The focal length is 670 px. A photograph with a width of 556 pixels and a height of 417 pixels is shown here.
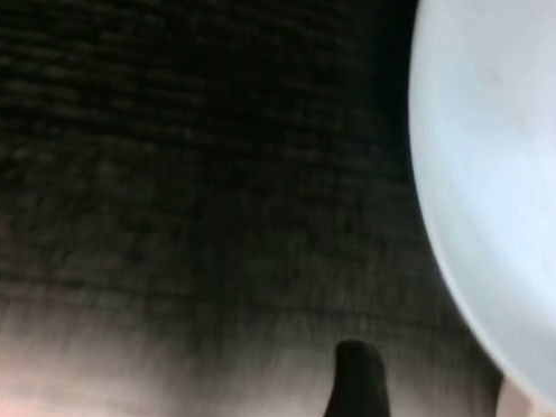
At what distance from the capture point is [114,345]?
19.0 cm

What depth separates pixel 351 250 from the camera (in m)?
0.199

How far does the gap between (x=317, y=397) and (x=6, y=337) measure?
0.295ft

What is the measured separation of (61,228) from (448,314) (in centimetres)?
11.5

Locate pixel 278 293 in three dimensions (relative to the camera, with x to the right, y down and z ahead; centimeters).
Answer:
(0.0, 2.5, 19.7)

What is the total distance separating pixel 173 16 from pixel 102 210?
56 mm

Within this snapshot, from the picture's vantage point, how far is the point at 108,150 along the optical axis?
0.604 ft

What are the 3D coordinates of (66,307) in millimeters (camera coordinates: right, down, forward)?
(-58, 27, 186)

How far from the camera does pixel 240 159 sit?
190 millimetres

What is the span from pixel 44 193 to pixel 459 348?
0.129 metres

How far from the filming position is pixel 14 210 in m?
0.182

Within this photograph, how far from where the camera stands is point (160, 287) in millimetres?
193

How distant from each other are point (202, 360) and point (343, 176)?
0.067m

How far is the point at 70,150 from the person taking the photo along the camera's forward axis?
18.3 centimetres

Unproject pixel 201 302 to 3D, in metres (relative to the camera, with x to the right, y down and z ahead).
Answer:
(-0.022, 0.027, 0.196)

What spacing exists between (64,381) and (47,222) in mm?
45

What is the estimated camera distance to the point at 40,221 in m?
0.183

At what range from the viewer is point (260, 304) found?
0.646 ft
